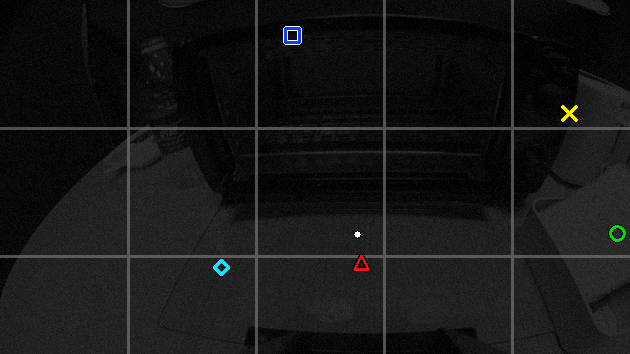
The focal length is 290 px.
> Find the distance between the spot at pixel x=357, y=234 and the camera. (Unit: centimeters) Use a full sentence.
From the viewpoint of this photo, the spot at pixel x=357, y=234 is 23.8 cm away.
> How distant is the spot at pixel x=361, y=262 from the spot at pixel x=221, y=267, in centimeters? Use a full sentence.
The Euclidean distance from the spot at pixel x=221, y=267 to the spot at pixel x=361, y=262 measures 12.1 cm.
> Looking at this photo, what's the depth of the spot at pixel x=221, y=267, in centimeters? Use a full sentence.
Seen from the camera, the spot at pixel x=221, y=267 lies at a depth of 22.6 cm.
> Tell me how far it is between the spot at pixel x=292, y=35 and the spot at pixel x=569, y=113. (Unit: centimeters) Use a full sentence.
Measured point to point, the spot at pixel x=292, y=35 and the spot at pixel x=569, y=113 are 22.9 cm apart.
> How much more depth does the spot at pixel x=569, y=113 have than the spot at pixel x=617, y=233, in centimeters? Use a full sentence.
The depth offset of the spot at pixel x=569, y=113 relative to the spot at pixel x=617, y=233 is 4.2 cm.
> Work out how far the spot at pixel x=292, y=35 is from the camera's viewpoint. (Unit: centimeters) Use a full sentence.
In camera coordinates, the spot at pixel x=292, y=35 has a depth of 18.8 cm.
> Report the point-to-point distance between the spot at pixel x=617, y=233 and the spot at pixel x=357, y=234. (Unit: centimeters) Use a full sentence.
The vector from the spot at pixel x=617, y=233 to the spot at pixel x=357, y=234 has a length of 22.2 cm.
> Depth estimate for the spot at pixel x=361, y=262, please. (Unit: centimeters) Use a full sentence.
By my estimate, the spot at pixel x=361, y=262 is 21.1 cm from the camera.
